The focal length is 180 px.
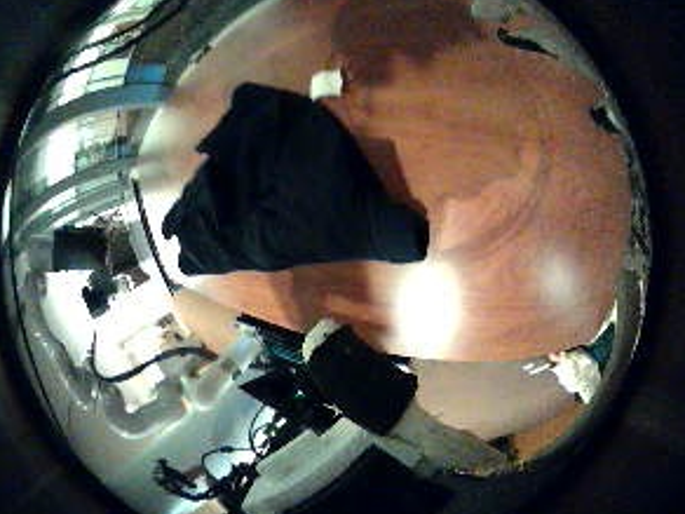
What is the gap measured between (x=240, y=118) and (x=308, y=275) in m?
0.252

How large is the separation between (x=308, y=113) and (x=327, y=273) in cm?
21.0

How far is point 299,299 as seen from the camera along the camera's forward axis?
0.307 metres

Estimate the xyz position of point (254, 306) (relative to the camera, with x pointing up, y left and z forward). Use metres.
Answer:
(-0.119, 0.204, 0.379)

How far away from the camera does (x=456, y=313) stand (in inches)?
8.40

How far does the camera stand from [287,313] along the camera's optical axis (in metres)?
0.339

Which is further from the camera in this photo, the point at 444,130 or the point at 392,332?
the point at 392,332

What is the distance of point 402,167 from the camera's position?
0.165 m

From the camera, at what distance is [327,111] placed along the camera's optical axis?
0.520 ft

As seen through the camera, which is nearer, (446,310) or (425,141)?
(425,141)

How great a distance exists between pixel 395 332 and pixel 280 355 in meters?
0.477

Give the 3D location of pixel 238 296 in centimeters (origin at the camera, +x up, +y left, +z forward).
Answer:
(-10.4, 25.8, 39.3)

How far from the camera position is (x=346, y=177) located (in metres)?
0.166

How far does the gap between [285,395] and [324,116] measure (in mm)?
733

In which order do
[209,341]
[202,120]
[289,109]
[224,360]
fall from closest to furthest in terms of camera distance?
[289,109], [202,120], [224,360], [209,341]

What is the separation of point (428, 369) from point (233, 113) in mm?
1868

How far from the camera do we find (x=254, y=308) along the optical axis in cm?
38.4

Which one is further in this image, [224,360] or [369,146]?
[224,360]

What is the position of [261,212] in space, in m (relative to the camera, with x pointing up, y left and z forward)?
(0.059, 0.108, 0.218)

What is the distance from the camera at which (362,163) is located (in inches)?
6.74

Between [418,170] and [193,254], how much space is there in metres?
0.446

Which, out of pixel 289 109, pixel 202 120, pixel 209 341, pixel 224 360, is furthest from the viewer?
pixel 209 341

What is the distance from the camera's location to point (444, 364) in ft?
4.039
